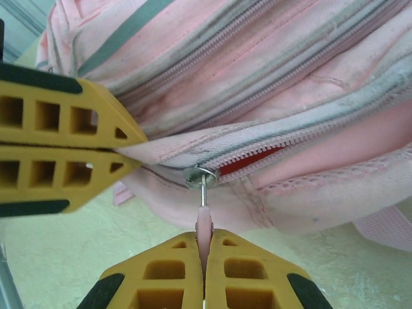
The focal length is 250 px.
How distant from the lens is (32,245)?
28.3 centimetres

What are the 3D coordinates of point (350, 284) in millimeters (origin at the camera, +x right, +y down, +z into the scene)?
(98, 88, 168)

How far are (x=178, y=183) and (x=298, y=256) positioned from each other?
124mm

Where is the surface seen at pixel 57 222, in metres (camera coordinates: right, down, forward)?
(-0.165, 0.079, 0.282)

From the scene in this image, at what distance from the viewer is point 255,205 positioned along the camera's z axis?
0.371ft

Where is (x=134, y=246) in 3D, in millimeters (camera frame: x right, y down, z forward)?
(-65, 88, 236)

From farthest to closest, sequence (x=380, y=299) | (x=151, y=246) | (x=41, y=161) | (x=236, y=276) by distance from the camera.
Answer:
(x=151, y=246), (x=380, y=299), (x=41, y=161), (x=236, y=276)

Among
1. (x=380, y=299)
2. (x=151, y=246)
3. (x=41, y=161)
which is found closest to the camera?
(x=41, y=161)

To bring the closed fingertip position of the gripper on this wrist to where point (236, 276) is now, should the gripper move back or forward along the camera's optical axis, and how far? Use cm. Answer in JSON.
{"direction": "back", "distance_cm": 2.0}

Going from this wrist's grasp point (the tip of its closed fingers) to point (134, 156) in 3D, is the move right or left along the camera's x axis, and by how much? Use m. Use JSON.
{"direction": "left", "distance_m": 0.030}

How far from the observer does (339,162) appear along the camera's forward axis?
0.10 metres

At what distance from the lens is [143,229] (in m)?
0.24

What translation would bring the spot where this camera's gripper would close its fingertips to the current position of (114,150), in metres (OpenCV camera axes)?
(-0.038, -0.035, 0.012)

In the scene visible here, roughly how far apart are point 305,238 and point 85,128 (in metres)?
0.17

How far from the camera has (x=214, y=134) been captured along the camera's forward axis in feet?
0.30

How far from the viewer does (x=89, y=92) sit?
0.312 ft

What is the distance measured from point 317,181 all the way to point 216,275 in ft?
0.20

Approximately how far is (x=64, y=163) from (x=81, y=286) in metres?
0.20

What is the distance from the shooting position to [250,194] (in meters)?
0.11

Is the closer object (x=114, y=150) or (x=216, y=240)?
(x=216, y=240)

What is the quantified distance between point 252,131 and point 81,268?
24.4 centimetres

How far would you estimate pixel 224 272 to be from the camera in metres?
0.07

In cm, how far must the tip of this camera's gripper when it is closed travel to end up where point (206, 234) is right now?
1.3

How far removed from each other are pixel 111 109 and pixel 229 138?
0.159 feet

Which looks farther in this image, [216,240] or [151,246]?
[151,246]

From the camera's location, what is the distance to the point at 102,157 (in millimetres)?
103

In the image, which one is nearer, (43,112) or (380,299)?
(43,112)
